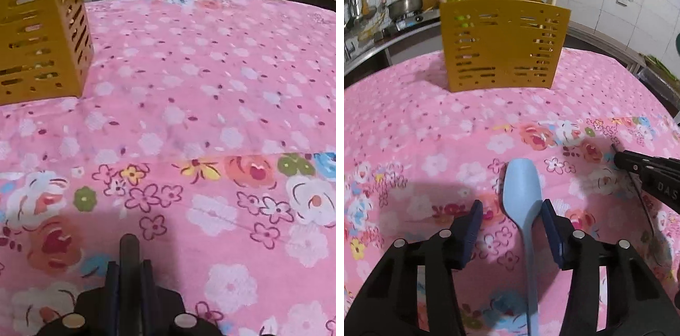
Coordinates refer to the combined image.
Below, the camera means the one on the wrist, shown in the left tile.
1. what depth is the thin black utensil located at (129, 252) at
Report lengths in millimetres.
124 mm
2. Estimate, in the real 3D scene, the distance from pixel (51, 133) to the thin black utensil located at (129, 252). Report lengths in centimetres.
10.3 cm
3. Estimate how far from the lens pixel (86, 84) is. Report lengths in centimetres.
20.8 cm
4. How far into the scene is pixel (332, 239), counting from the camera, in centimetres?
13.4 cm
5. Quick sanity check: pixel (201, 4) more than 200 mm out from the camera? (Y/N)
Y
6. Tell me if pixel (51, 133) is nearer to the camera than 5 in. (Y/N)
N
